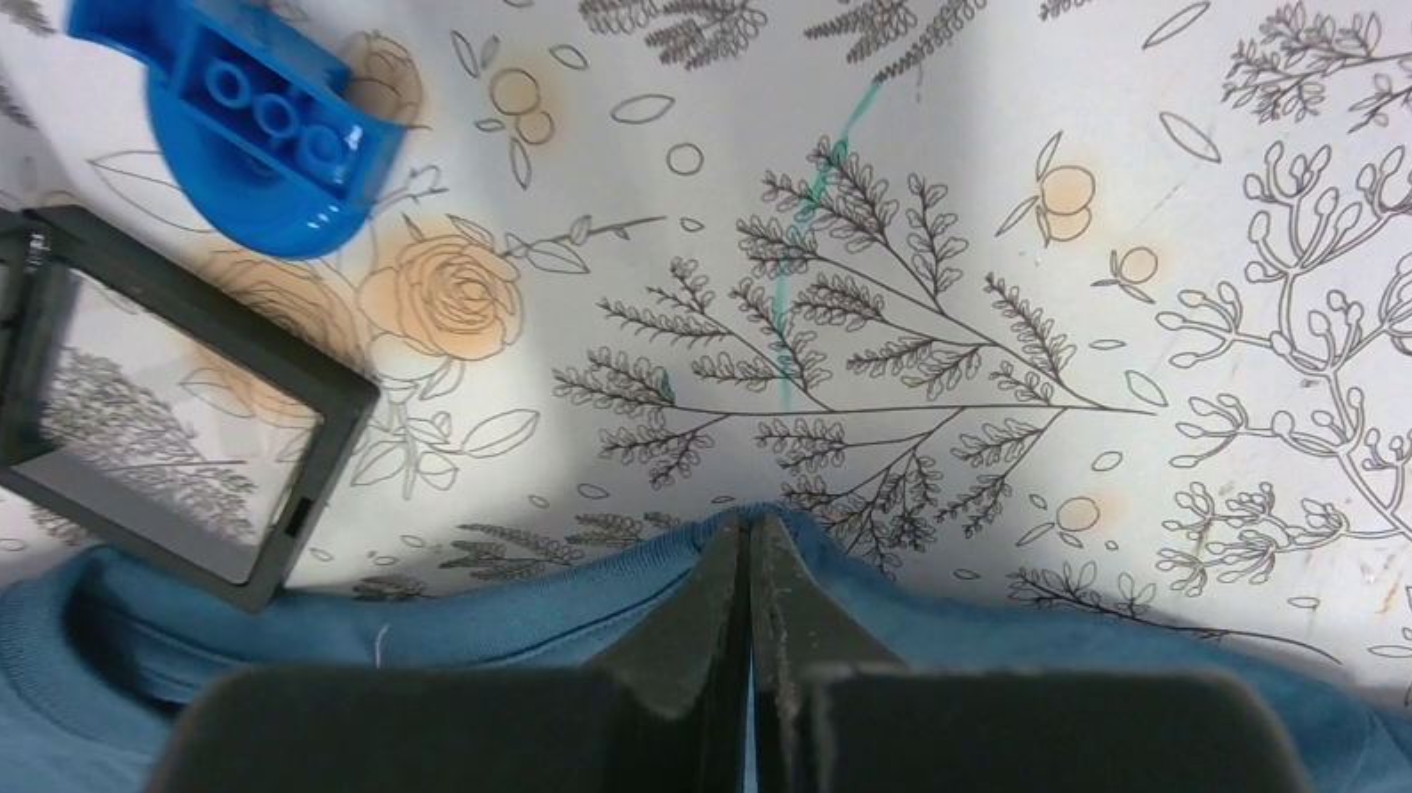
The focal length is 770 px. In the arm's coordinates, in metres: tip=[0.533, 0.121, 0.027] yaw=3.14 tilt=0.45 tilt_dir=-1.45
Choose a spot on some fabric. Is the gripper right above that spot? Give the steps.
Fabric: at (112, 639)
Spot straight below the gripper: (758, 479)
Gap right in the picture ≈ -0.156 m
Gap up in the picture ≈ -0.040 m
Picture right, in the arm's axes = (cos(yaw), sin(yaw)) = (cos(3.14), sin(3.14)) = (-1.000, 0.002)
Picture up, in the arm's axes = (-sin(yaw), cos(yaw)) = (-0.002, -1.000)
Move = gap right × picture right + gap up × picture up = -0.156 × (-1.000, 0.002) + (-0.040) × (-0.002, -1.000) = (0.156, 0.040) m
New position = tip + move = (0.533, 0.121) + (0.156, 0.040) = (0.689, 0.161) m
Distance to move = √(0.156² + 0.040²) = 0.161 m
Lined up (within 0.02 m)? 0.161 ≥ 0.02, so no
